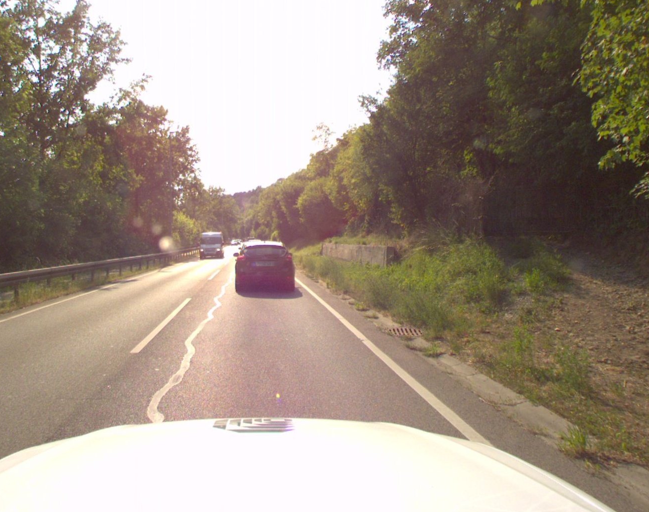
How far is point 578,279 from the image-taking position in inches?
396

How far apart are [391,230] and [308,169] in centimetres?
3527

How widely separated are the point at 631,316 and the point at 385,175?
11639 mm

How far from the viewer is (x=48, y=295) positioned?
40.1 feet

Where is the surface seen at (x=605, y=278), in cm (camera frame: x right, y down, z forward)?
(510, 39, 1002)

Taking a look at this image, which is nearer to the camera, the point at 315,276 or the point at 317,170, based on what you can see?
the point at 315,276

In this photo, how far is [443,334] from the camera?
25.1 ft

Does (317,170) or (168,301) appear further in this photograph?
(317,170)

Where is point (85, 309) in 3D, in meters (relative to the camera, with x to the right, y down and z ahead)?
(-5.38, 1.19, 10.16)

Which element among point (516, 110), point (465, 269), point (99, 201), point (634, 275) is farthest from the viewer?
point (99, 201)

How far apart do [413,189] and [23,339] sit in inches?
593

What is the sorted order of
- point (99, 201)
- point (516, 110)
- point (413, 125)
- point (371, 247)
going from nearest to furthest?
point (516, 110)
point (413, 125)
point (371, 247)
point (99, 201)

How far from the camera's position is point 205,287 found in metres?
15.0

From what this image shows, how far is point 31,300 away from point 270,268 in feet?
20.7

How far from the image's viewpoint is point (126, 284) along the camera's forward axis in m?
16.3

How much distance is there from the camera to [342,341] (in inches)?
289

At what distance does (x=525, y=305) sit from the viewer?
29.1ft

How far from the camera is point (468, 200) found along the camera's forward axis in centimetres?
1249

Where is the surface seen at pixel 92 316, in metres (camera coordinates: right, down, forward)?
(-4.72, 1.21, 9.21)

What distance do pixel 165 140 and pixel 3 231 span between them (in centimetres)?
2803

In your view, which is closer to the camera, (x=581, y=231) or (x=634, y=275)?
(x=634, y=275)

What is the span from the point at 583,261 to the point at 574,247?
1275mm

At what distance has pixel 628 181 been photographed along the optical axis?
6.20 meters
